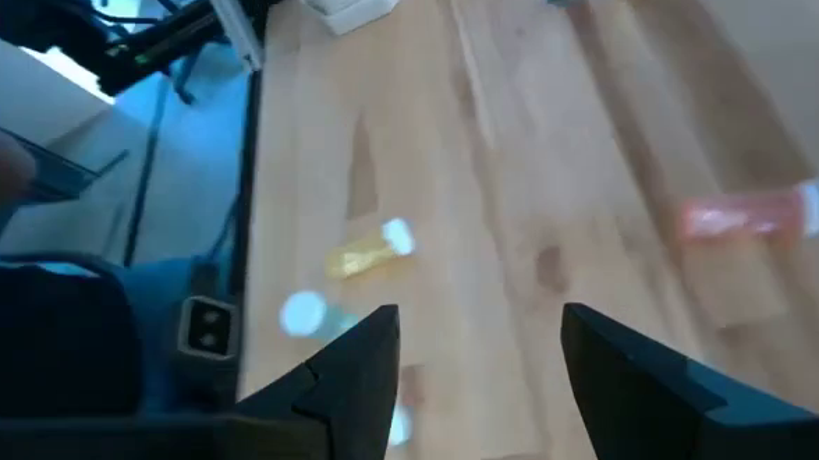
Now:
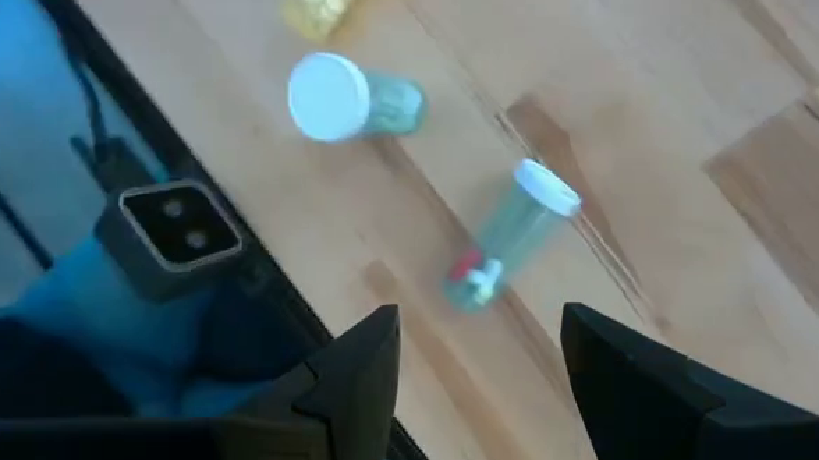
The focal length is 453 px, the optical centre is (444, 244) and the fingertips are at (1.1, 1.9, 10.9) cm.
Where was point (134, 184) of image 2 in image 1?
[203, 294]
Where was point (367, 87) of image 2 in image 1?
[322, 316]
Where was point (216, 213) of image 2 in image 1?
[228, 331]
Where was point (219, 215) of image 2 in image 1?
[229, 333]
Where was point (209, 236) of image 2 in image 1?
[216, 342]
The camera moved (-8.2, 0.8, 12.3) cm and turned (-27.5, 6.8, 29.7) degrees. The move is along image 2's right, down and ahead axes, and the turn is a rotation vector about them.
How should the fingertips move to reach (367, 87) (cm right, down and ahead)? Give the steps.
In image 1: (322, 316)
Lens distortion: small
Corrected for the turn = (322, 316) rotated by (27.5, -6.8, -29.7) degrees = (260, 171)
Parallax in x = 260 − 367 = -107 px
Pixels from centre = 260 − 444 = -184 px
Depth = (focal length × move right − pixels from centre × move ahead) ÷ parallax = (453 × (-8.2) − (-184) × 12.3) ÷ (-107) = (-3714.6 − (-2263.2)) ÷ (-107) = -1451.4 ÷ (-107) = 13.6 cm
Right of the camera = (x − centre x) × depth ÷ focal length = (367 − 444) × 13.6 ÷ 453 = -2.3 cm
Down from the camera = (y − centre y) × depth ÷ focal length = (87 − 244) × 13.6 ÷ 453 = -4.7 cm
Offset = (right, down, depth) − fingertips = (-2.3, -4.7, 13.6) − (1.1, 1.9, 10.9) = (-3.4, -6.6, 2.7) cm
Would closing now pinch that exact spot? no
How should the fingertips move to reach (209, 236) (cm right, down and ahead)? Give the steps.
In image 1: (216, 342)
Lens distortion: small
Corrected for the turn = (216, 342) rotated by (27.5, -6.8, -29.7) degrees = (185, 247)
Parallax in x = 185 − 209 = -24 px
Pixels from centre = 185 − 444 = -259 px
Depth = (focal length × move right − pixels from centre × move ahead) ÷ parallax = (453 × (-8.2) − (-259) × 12.3) ÷ (-24) = (-3714.6 − (-3185.7)) ÷ (-24) = -528.9 ÷ (-24) = 22.0 cm
Right of the camera = (x − centre x) × depth ÷ focal length = (209 − 444) × 22.0 ÷ 453 = -11.4 cm
Down from the camera = (y − centre y) × depth ÷ focal length = (236 − 244) × 22.0 ÷ 453 = -0.4 cm
Offset = (right, down, depth) − fingertips = (-11.4, -0.4, 22.0) − (1.1, 1.9, 10.9) = (-12.5, -2.3, 11.1) cm
Would closing now pinch that exact spot? no
